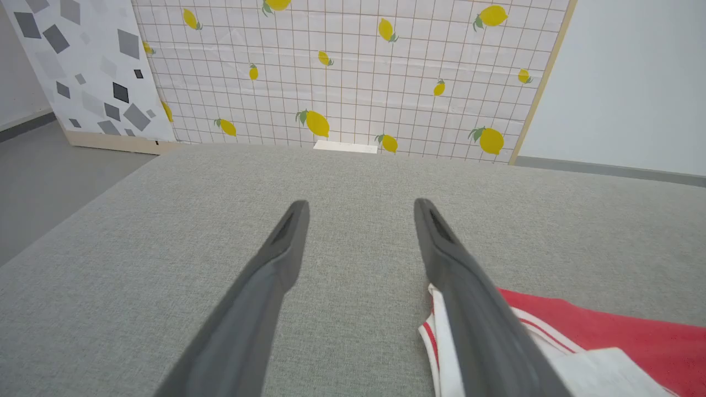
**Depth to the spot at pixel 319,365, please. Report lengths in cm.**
17 cm from the camera.

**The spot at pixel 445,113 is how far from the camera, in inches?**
Approximately 33 in.

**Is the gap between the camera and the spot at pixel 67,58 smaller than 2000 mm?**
yes

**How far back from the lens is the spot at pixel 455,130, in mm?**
That's 874 mm.

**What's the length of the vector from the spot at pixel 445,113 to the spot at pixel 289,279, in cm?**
Roughly 87 cm in a straight line.

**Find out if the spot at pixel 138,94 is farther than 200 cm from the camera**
no

